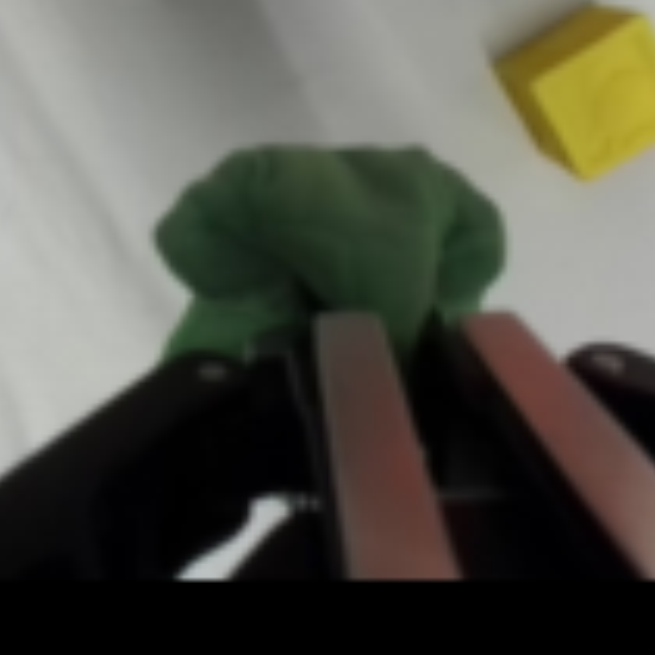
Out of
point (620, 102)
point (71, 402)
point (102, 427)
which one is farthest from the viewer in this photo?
point (71, 402)

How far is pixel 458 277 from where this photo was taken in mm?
151

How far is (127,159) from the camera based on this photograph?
37.8 centimetres

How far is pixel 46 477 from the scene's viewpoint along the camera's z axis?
89mm

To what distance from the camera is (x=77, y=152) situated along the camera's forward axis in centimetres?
37.3

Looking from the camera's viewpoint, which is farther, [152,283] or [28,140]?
[152,283]

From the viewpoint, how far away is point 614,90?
13.61 inches

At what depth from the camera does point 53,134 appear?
0.367 metres

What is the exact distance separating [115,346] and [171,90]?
15.2cm

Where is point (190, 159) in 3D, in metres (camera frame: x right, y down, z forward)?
(-0.072, -0.088, 0.383)

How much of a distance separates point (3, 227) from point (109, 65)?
10.8 centimetres

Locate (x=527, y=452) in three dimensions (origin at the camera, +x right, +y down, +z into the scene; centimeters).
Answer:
(2.2, 1.4, 9.5)

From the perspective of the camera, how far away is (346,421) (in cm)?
9.6

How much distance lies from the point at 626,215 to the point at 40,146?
31.5 centimetres

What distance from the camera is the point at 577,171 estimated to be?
1.191ft

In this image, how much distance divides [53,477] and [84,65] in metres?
0.316

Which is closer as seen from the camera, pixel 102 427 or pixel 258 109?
pixel 102 427

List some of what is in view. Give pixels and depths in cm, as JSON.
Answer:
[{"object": "green triangle", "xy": [333, 246], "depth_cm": 13.9}]
